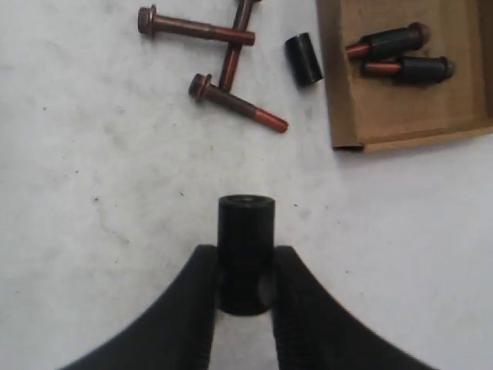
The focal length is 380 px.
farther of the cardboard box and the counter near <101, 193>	cardboard box
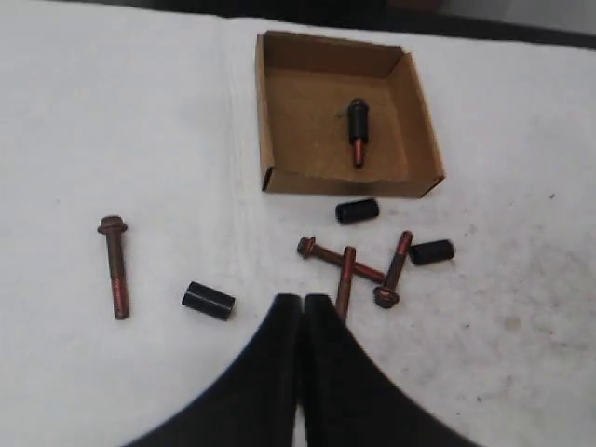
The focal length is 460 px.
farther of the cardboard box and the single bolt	cardboard box
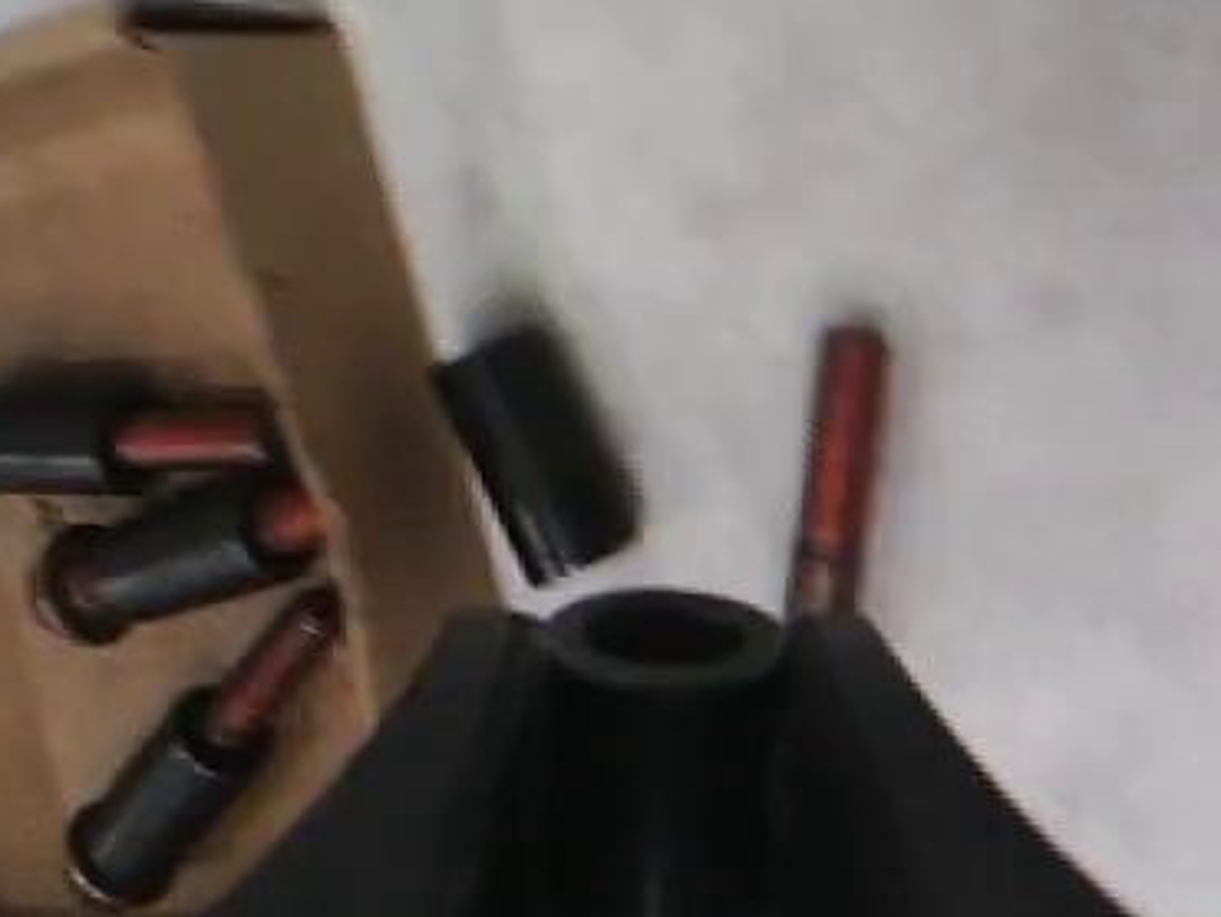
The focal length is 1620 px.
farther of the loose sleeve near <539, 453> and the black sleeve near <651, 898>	loose sleeve
